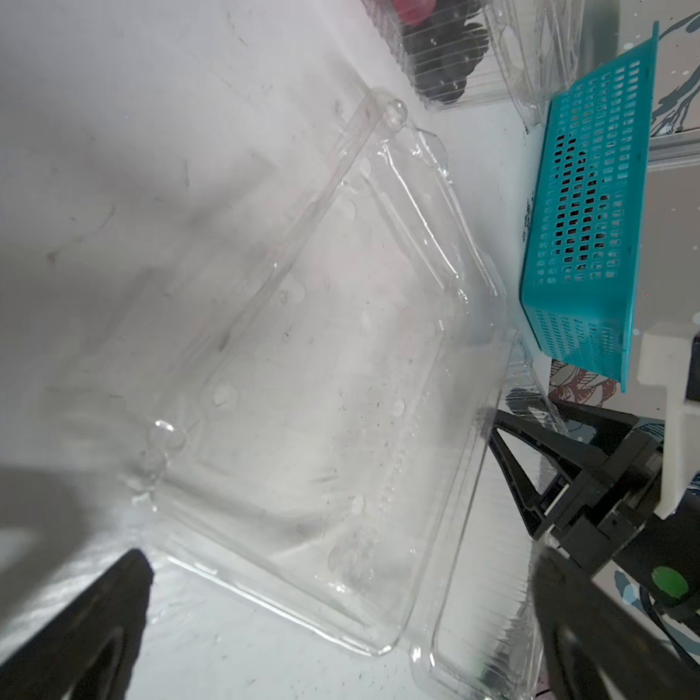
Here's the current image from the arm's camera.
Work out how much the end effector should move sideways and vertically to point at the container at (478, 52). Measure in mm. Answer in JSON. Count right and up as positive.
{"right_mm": 68, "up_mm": 119}

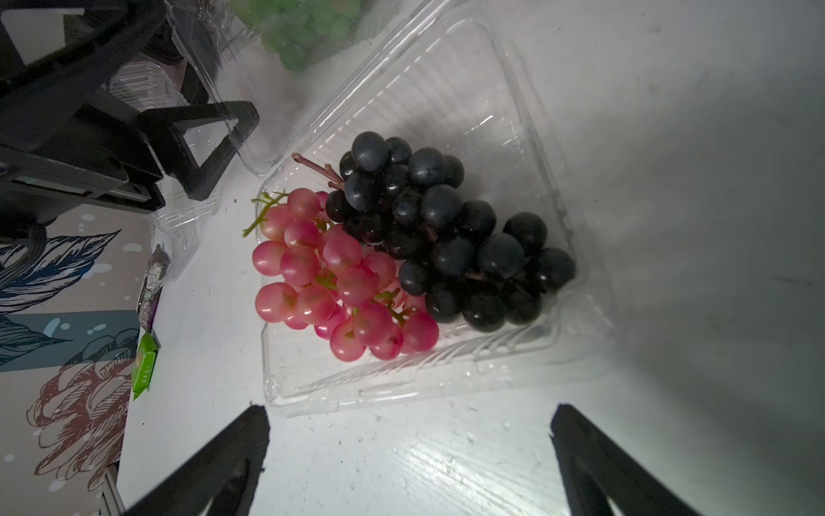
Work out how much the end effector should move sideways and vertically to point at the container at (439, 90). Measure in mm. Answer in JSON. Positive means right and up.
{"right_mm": 17, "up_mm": 93}

